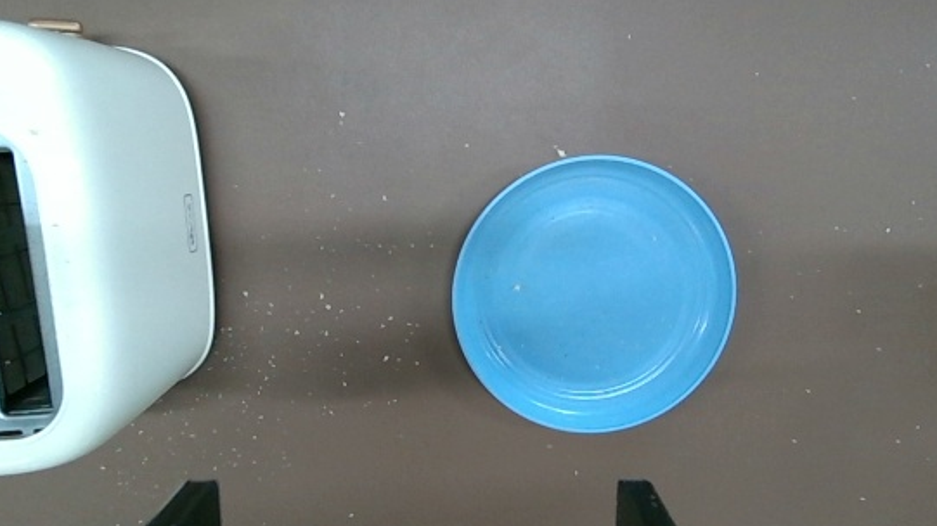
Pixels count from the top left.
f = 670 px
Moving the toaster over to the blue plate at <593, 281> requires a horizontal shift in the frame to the right.
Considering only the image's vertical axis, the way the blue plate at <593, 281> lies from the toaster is down.
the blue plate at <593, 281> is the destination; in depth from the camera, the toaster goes farther
